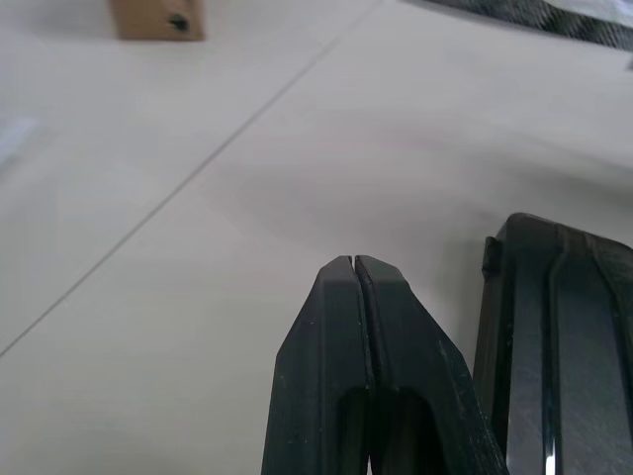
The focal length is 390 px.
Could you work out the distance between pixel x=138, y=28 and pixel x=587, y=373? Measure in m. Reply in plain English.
It comes to 0.444 m.
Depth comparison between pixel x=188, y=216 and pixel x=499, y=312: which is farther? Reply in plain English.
Looks like pixel x=188, y=216.
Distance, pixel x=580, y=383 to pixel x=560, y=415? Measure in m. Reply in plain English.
About 0.020 m apart.
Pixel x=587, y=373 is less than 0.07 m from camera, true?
no
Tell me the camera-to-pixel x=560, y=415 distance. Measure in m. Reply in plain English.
Its depth is about 0.156 m.
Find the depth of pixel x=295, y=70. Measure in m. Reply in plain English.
Around 0.373 m.
